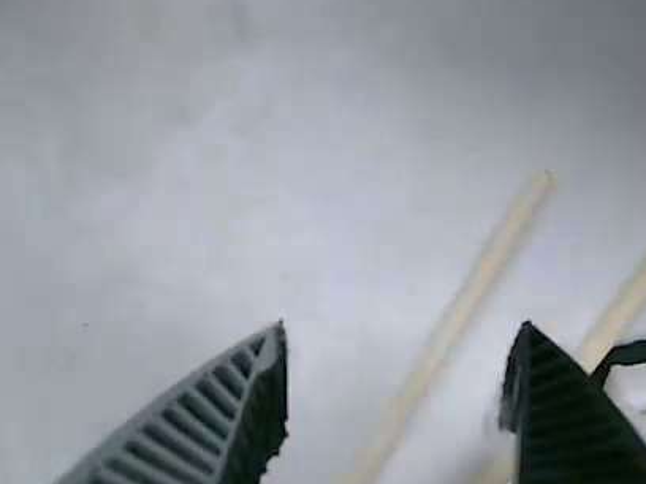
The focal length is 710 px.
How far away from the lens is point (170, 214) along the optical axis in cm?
19.2

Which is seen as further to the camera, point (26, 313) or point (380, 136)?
point (26, 313)

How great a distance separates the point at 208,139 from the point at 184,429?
0.325 ft

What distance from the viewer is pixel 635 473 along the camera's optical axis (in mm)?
91

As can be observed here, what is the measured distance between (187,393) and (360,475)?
113 millimetres

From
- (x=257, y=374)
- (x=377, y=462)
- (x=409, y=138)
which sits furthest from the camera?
(x=377, y=462)

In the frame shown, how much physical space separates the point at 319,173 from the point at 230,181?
2.4 centimetres

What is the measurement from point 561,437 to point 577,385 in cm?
1.4

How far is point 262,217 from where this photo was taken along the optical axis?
0.188 m

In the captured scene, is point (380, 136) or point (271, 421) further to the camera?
point (380, 136)

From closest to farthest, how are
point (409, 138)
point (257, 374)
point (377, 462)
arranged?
point (257, 374) < point (409, 138) < point (377, 462)

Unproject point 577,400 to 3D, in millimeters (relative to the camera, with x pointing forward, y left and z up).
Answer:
(105, -37, -23)

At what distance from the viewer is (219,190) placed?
0.615ft

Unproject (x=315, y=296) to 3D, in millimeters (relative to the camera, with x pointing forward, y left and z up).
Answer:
(192, 2, -15)

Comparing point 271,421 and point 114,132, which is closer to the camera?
point 271,421

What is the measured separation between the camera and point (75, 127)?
18.9 cm

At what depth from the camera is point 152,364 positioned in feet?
0.680

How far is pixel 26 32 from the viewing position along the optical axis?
0.184 metres

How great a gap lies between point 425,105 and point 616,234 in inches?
2.22

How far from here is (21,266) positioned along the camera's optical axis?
0.672 feet

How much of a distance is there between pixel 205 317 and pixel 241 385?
0.301 ft

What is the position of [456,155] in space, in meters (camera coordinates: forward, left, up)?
(0.174, -0.033, 0.021)

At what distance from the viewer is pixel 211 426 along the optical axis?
0.336 feet
